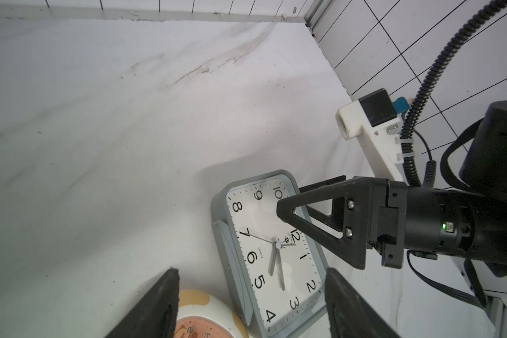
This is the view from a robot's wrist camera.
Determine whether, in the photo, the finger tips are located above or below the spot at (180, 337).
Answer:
above
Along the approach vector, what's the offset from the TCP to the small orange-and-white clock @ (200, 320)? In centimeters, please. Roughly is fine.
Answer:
roughly 2 centimeters
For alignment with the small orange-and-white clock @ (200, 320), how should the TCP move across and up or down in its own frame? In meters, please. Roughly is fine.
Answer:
left: 0.04 meters; down: 0.08 meters
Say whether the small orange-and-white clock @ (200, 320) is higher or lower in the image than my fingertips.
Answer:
lower
